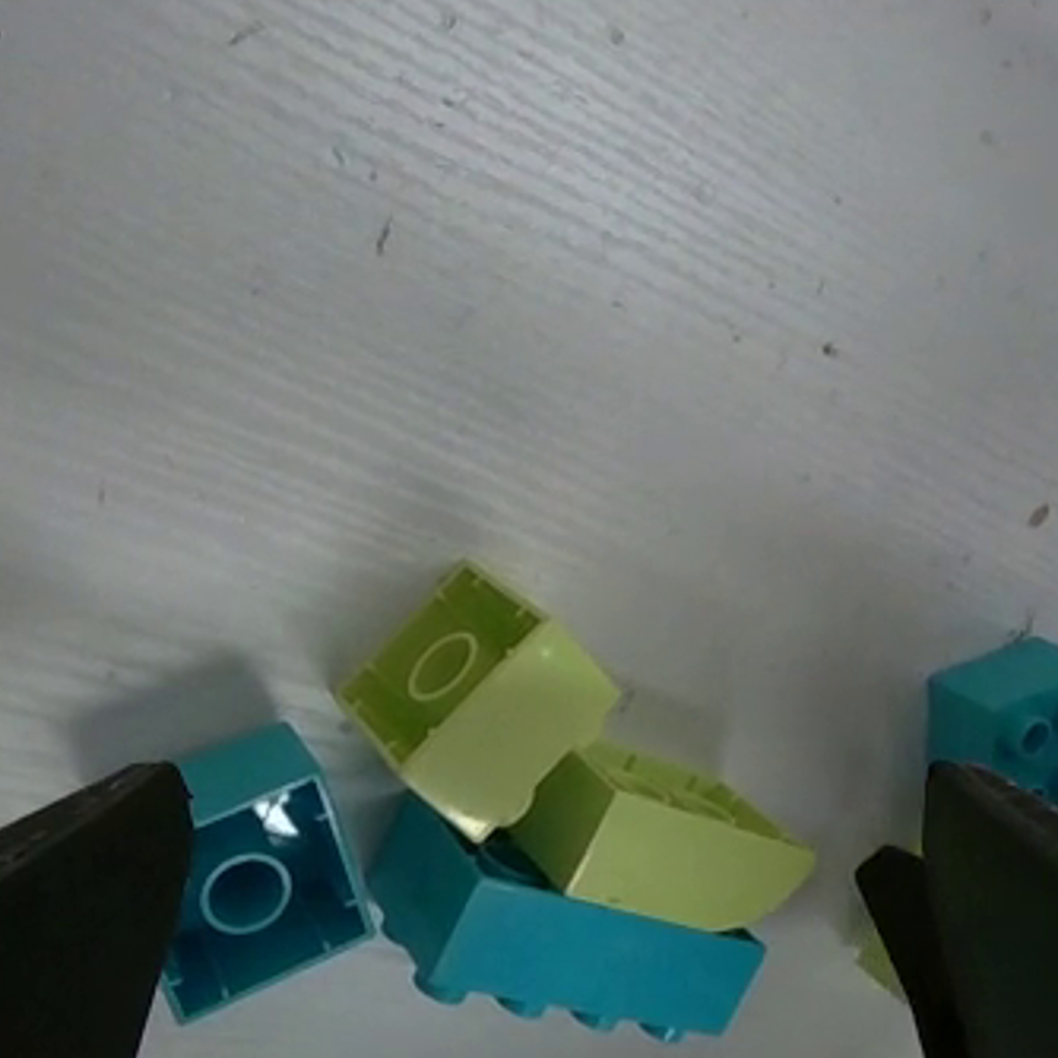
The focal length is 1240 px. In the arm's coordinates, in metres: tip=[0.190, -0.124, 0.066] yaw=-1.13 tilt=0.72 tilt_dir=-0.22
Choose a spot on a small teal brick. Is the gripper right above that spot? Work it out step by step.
Small teal brick: pixel (274, 904)
Going straight down, the gripper lands at: (433, 691)
Offset right in the image ≈ -0.025 m
Offset up in the image ≈ -0.030 m
Image right, in the arm's axes = (cos(yaw), sin(yaw)) = (cos(-1.13), sin(-1.13)) = (0.427, -0.904)
Image up, in the arm's axes = (-sin(yaw), cos(yaw)) = (0.904, 0.427)
Move = offset right · image right + offset up · image up = -0.025 · (0.427, -0.904) + (-0.030) · (0.904, 0.427) = (-0.038, 0.010) m
Goal = tip + move = (0.190, -0.124) + (-0.038, 0.010) = (0.152, -0.114) m
Length of the move = √((-0.038)² + 0.010²) = 0.039 m
Lined up (within 0.02 m)? 0.039 ≥ 0.02, so no
